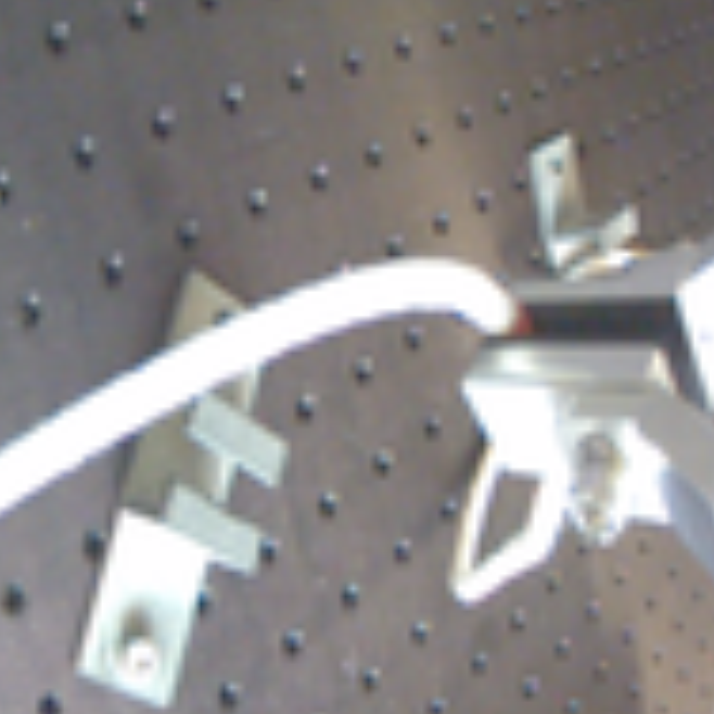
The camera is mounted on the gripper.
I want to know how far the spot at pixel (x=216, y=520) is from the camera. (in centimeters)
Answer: 19.7 cm.
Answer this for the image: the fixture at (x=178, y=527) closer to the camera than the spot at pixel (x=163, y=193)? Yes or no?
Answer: Yes.
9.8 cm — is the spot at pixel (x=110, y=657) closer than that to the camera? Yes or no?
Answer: No.
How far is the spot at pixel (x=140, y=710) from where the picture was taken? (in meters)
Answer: 0.211 m.
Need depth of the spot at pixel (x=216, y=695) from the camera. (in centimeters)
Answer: 22.7 cm.
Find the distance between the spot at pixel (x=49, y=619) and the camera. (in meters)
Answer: 0.196 m.
